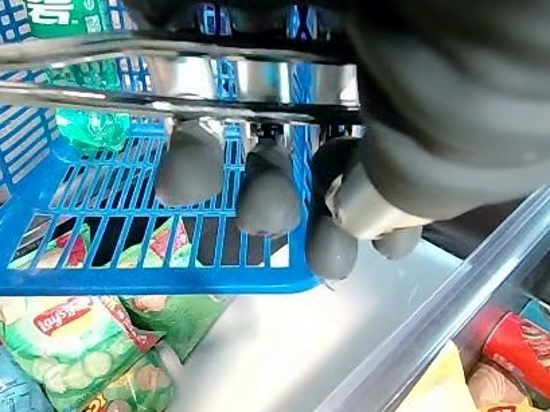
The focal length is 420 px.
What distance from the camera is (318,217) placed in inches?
4.83

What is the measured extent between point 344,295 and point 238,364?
0.219 m

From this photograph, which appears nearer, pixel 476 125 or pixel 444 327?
pixel 476 125

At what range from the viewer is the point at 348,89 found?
11.5cm

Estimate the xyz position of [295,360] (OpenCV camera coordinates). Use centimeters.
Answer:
(3.2, 24.7, 65.4)

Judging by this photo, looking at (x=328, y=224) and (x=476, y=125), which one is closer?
(x=476, y=125)

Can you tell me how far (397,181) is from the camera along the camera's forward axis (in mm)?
83

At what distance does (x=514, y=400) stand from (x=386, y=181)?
1.623 ft

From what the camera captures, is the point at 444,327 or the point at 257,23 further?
the point at 444,327

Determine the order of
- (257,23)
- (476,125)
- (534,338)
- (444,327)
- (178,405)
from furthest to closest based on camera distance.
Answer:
(178,405), (534,338), (444,327), (257,23), (476,125)

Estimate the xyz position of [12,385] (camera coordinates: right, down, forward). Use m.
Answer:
(-0.303, 0.207, 0.467)

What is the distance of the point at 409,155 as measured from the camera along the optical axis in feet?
0.250

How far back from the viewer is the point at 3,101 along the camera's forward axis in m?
0.113

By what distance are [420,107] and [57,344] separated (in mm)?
538

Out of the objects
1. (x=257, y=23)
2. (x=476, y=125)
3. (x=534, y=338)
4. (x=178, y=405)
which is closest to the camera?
(x=476, y=125)

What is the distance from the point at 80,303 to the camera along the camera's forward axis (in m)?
0.506

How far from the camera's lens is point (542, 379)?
433 millimetres

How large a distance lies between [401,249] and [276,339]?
0.596m

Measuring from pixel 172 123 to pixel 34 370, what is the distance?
48.8cm

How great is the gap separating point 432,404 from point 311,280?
6.82 inches

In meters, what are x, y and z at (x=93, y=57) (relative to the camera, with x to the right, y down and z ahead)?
(-0.043, -0.035, 0.103)

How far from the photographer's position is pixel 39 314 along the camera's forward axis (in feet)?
1.593

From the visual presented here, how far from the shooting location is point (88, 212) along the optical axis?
1.034 ft
